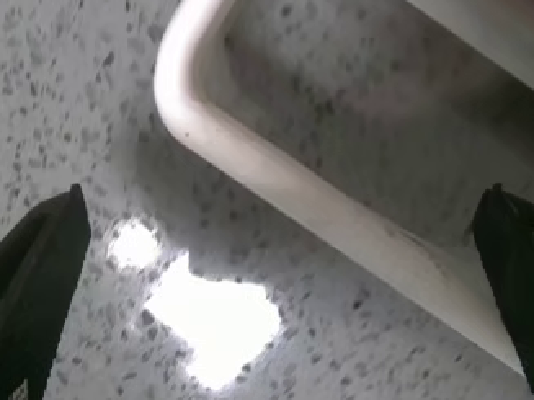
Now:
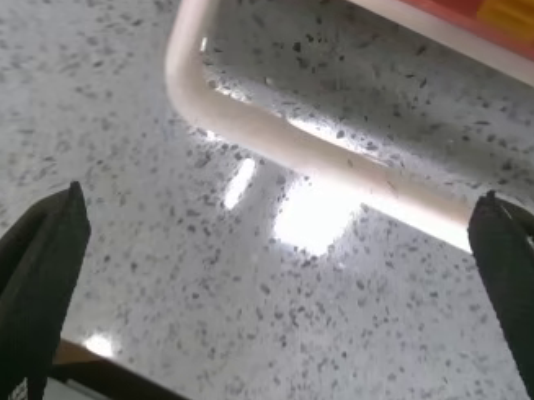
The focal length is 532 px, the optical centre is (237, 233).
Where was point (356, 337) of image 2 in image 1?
out of view
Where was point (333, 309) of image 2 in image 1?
out of view
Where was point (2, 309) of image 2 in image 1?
on the gripper
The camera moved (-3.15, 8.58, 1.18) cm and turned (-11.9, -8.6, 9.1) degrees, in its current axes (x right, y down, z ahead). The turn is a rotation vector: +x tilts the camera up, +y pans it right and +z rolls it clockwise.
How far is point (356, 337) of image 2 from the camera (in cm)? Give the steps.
In image 1: out of view, so can't triangulate
Depth ≈ 22.3 cm
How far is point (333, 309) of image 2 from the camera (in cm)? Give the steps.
In image 1: out of view, so can't triangulate
Depth ≈ 21.9 cm
